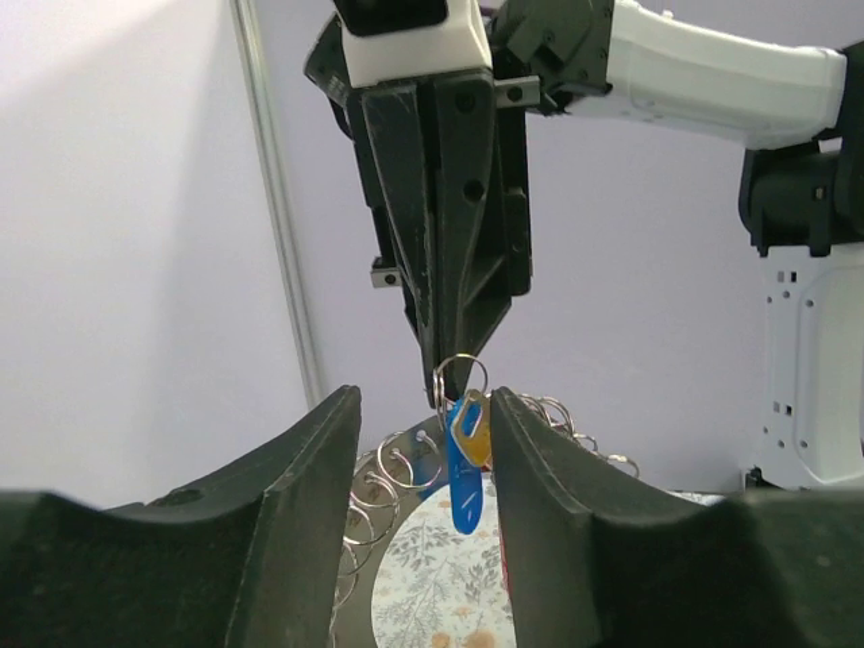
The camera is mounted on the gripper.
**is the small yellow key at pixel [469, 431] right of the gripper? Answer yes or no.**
yes

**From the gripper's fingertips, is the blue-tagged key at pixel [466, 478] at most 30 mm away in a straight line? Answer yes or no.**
no

